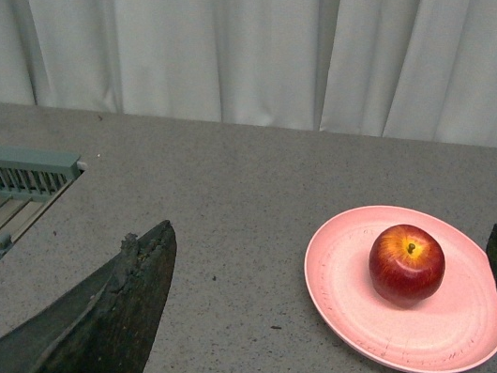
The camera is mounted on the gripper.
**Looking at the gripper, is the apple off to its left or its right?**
right

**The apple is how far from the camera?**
about 15.3 inches

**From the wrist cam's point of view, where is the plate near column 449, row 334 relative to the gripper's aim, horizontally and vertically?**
right 6.0 inches / down 11.0 inches

